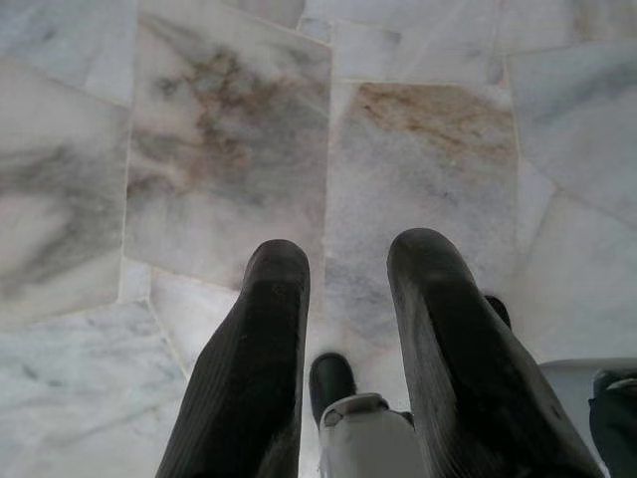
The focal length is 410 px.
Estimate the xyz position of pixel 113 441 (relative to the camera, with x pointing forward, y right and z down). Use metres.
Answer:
(0.627, -0.328, 0.313)

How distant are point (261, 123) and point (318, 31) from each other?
0.179 meters

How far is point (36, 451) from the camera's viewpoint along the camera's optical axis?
621 millimetres

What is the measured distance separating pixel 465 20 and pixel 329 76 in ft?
0.810

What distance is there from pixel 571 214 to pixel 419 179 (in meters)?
0.263

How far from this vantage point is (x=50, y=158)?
2.050 feet

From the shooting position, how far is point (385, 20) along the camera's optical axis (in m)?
0.660

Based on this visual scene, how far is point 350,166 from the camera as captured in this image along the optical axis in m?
0.651

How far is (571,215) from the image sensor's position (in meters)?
0.671

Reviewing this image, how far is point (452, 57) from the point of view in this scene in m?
0.666

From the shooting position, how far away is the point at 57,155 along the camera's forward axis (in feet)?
2.053

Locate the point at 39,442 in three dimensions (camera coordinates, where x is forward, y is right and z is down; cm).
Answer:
(62.1, -43.9, 31.0)

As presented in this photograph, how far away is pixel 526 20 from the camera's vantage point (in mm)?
675

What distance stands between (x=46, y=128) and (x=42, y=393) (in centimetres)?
41.1

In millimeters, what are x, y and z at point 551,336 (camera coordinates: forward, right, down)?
(665, 375, 157)

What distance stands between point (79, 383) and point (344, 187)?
516 millimetres

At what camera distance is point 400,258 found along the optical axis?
9.6 cm

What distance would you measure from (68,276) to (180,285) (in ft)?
0.568
